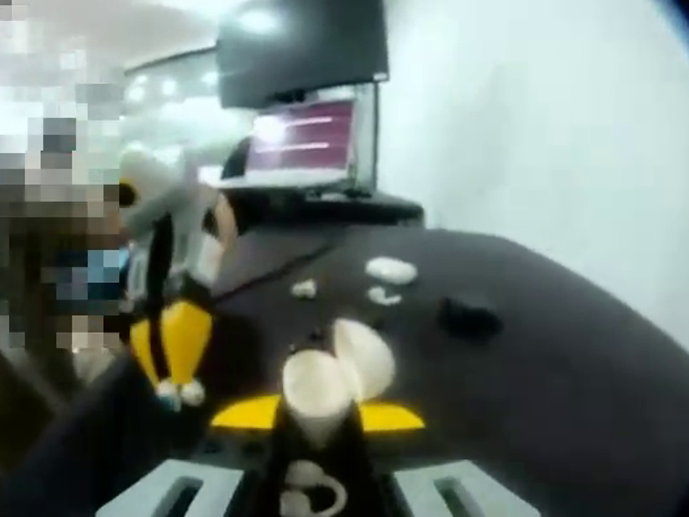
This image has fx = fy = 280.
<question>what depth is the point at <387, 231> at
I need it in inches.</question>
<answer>27</answer>
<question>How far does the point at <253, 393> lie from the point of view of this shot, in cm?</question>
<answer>15</answer>
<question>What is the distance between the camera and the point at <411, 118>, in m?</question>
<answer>1.48</answer>
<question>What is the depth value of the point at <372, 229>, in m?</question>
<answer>0.69</answer>
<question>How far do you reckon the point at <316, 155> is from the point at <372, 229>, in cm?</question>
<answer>29</answer>
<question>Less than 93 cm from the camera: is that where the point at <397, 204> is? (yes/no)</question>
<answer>no</answer>
